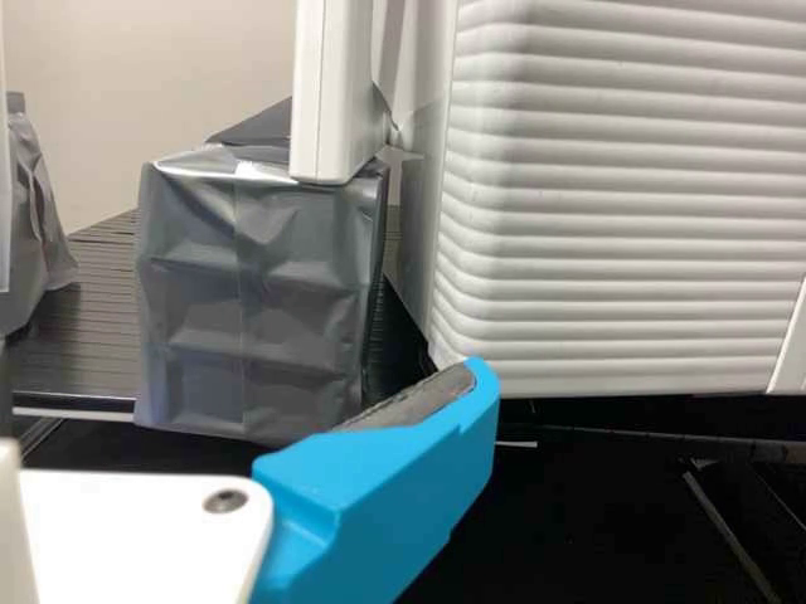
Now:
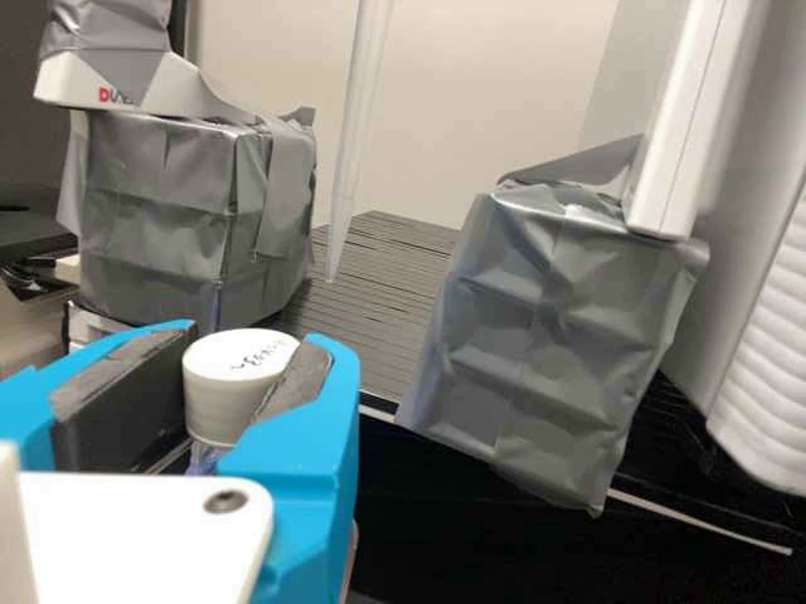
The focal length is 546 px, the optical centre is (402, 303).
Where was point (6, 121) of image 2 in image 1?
out of view
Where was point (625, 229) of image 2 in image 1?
[294, 180]
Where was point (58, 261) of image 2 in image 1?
out of view
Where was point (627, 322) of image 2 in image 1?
[326, 272]
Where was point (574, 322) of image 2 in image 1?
[278, 282]
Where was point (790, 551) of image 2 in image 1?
[535, 444]
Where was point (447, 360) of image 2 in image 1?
[168, 348]
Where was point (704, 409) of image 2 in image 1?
[427, 338]
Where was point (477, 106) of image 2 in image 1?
[259, 68]
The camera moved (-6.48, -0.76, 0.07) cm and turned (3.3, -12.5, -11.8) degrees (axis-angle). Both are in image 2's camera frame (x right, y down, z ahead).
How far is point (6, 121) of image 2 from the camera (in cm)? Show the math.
Same point in image 1: out of view, so can't triangulate
Estimated depth ~ 84.0 cm
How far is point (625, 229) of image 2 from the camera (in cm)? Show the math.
Same point in image 1: (294, 180)
Lens distortion: small
Without the rotation = (294, 180) rotated by (-3.3, 12.5, 11.8) degrees = (438, 207)
Disparity in x = 438 - 625 = -187 px
Pixels from centre = 438 - 402 = 36 px
Depth = (focal length * move right - pixels from centre * move ahead) / disparity = (546 * (-6.48) - 36 * 0.07) / (-187) = (-3538.08 - 2.52) / (-187) = -3540.6 / (-187) = 18.9 cm
